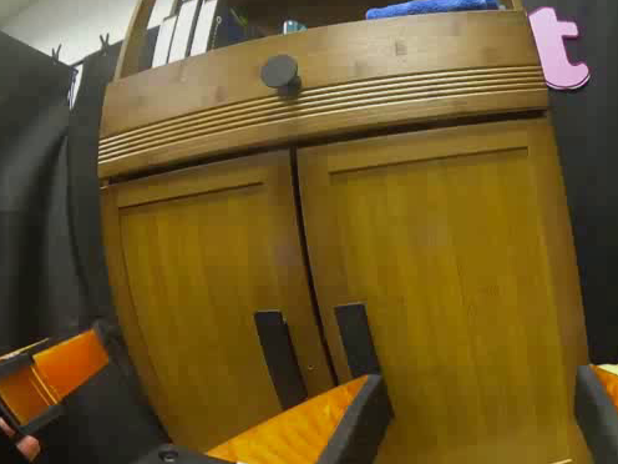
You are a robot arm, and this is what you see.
### What distance separates pixel (368, 250) from the camera? A rough figure will do.
415 mm

### How much distance separates the camera from pixel (553, 5)? A rough figure will do.
862 mm

### I want to know how far pixel (485, 25) is from the camera. A rough figure will do.
386 mm

### Pick the farther one: pixel (550, 178) or pixel (213, 74).
Pixel (213, 74)

